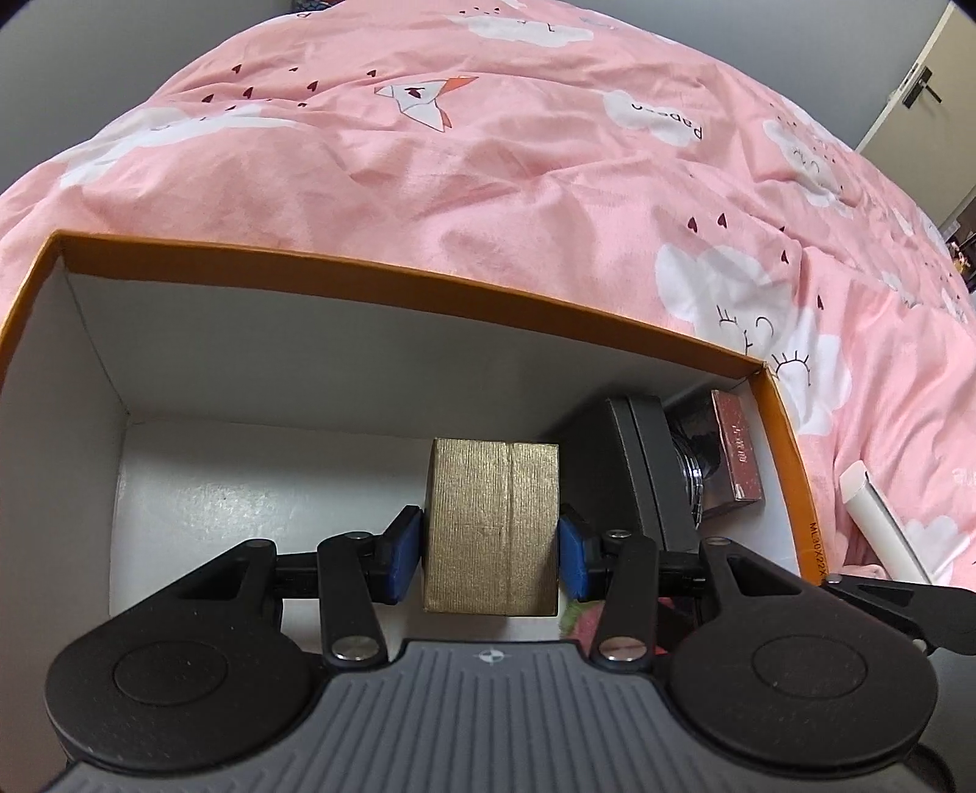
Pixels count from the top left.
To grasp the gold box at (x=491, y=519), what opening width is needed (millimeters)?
Probably around 40 mm.
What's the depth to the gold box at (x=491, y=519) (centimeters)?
It's about 13.5 cm away.
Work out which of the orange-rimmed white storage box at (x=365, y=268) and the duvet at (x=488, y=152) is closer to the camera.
The orange-rimmed white storage box is in front.
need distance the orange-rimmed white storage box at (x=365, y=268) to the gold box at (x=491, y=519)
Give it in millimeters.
Just about 82 mm.
